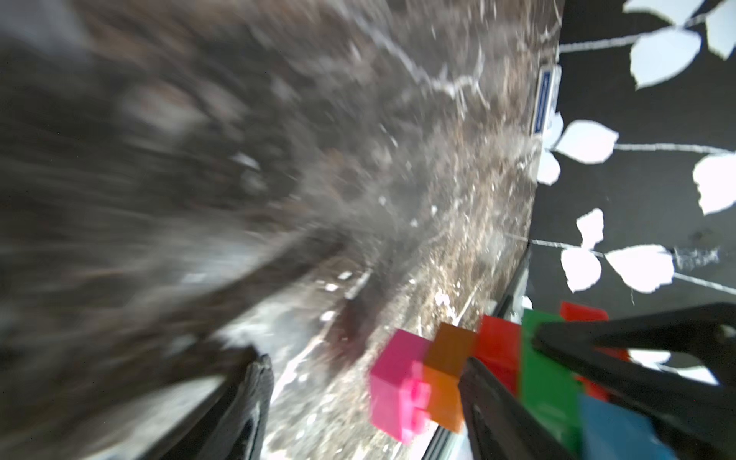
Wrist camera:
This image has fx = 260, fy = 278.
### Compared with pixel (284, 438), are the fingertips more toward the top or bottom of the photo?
top

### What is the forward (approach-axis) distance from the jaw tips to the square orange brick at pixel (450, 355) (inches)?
0.8 in

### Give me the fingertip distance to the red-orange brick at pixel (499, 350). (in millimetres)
68 mm

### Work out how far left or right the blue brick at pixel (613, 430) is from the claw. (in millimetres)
right: 84 mm

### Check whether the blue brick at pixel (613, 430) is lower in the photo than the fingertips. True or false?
true

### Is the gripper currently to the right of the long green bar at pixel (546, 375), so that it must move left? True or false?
false

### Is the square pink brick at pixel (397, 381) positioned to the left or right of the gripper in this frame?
right

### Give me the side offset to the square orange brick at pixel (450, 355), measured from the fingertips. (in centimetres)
right: 4.2 cm

